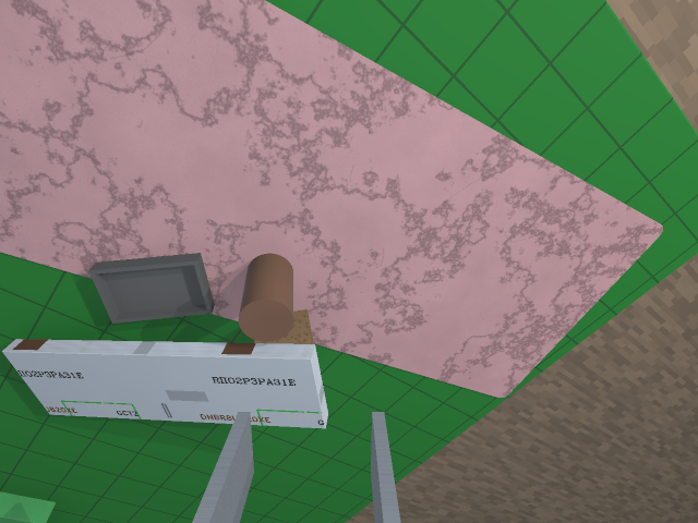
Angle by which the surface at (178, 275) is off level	0 deg
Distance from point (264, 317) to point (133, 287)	11.2 cm
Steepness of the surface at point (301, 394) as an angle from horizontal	14 deg
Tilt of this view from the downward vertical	32 deg
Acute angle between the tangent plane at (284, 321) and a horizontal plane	0 deg
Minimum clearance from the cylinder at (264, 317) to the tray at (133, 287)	2.9 cm
